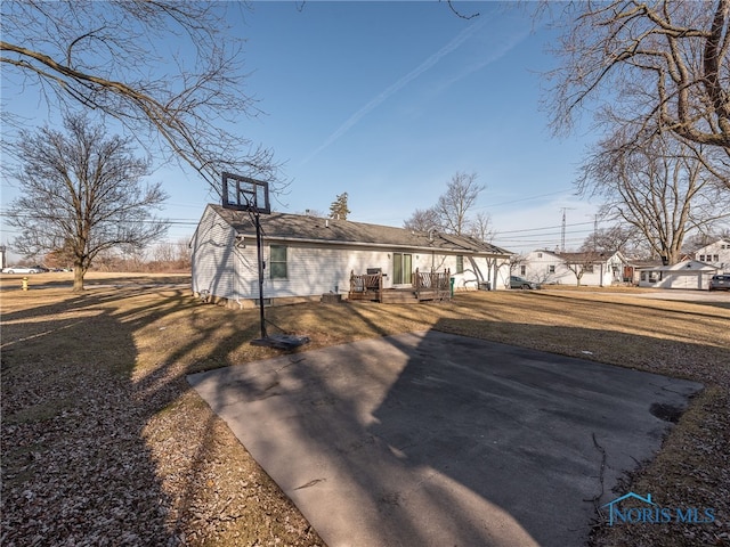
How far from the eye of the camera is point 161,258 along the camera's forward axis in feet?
225

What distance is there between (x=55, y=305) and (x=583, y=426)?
20.1 m

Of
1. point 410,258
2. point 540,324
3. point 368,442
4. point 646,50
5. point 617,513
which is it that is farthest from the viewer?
point 410,258

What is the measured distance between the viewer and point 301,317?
10039 mm

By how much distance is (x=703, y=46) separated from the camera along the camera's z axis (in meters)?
5.07

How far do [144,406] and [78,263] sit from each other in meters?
22.8

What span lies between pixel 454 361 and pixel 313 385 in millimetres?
2727

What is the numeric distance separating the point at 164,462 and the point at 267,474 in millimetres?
1064

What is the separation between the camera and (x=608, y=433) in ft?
11.2

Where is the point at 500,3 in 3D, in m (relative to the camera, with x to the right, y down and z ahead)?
(1.95, -3.89, 4.60)

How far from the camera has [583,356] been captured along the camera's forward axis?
6.36 metres

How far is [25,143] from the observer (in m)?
13.6

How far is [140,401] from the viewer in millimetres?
4445

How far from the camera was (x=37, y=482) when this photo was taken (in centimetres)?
272

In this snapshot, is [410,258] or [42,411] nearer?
[42,411]

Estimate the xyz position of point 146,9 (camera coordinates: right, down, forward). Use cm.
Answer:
(-285, -345, 417)

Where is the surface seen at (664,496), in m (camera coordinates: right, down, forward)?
(2.29, 1.71, 2.45)

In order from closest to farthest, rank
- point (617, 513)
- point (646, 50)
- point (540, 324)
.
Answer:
point (617, 513), point (646, 50), point (540, 324)

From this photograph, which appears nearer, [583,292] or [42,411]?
[42,411]

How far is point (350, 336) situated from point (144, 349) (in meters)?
4.57

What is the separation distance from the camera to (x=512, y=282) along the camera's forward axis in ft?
94.7

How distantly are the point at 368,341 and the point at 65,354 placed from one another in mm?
6338
